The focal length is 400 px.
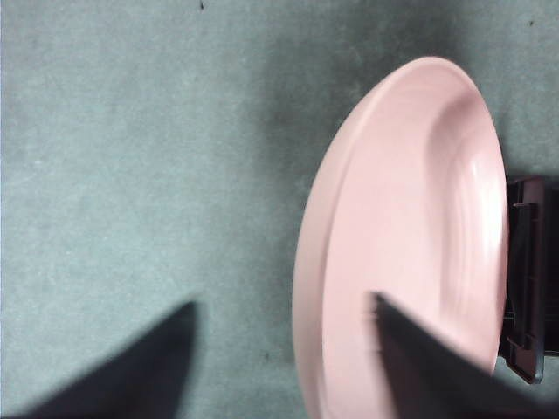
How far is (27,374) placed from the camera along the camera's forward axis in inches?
11.81

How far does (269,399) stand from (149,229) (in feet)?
0.495

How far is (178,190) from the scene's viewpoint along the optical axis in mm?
295

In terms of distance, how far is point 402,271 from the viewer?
0.217 metres

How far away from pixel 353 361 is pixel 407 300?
0.065 m

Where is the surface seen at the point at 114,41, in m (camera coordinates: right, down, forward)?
(-0.130, -0.128, 0.302)

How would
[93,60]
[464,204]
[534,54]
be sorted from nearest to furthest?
[464,204] → [534,54] → [93,60]

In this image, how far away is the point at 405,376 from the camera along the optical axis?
8.9 cm

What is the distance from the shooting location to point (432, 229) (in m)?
0.235

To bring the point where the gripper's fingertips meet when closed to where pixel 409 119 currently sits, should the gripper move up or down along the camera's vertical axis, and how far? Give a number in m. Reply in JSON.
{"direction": "up", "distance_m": 0.075}

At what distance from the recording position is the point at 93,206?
0.983 ft

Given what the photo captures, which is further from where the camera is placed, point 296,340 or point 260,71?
point 260,71

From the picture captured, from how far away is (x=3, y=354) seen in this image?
0.302m

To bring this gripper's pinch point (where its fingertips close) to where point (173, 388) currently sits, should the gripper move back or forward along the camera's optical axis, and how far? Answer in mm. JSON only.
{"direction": "back", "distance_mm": 28}

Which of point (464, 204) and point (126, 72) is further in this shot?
point (126, 72)

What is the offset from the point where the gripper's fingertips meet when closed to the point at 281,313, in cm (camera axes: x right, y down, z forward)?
(-0.4, 4.5, 16.2)

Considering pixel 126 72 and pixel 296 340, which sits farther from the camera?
pixel 126 72

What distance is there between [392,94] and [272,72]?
0.477 ft

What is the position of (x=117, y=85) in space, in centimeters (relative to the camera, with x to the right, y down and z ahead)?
(-12.7, -9.4, 30.1)

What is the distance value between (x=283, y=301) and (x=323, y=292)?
0.170m

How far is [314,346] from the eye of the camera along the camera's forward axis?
123mm

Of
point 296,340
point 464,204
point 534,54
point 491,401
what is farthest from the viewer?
point 534,54

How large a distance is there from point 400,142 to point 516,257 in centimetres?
11.7

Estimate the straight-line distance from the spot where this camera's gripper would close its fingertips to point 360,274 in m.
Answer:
0.072

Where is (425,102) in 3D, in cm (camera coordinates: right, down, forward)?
(7.0, -5.4, 20.0)

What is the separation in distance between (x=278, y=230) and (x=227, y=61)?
13.0 cm

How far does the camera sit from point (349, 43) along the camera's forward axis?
0.287 meters
